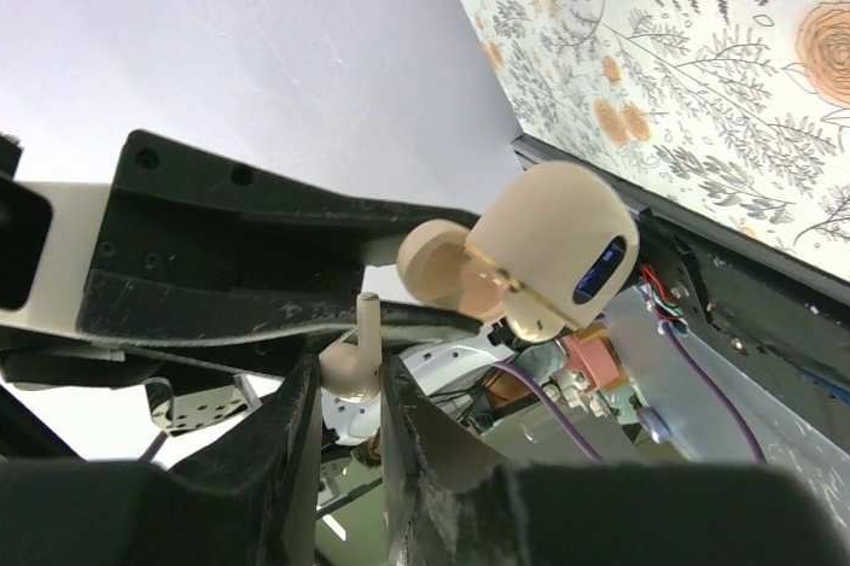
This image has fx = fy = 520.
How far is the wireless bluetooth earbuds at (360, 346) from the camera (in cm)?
14.2
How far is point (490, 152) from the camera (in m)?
0.749
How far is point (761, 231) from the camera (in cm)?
28.3
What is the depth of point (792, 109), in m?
0.214
